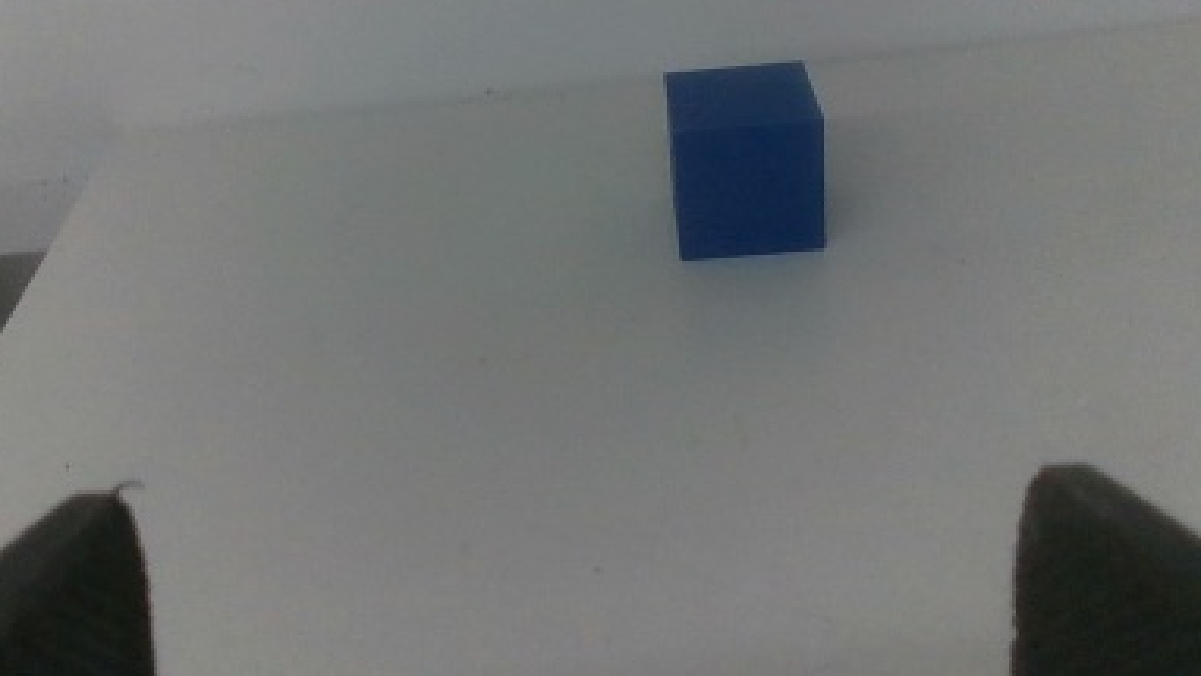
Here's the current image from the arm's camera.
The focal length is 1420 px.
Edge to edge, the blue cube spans 5.0 cm.
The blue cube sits 49.2 cm from the camera.
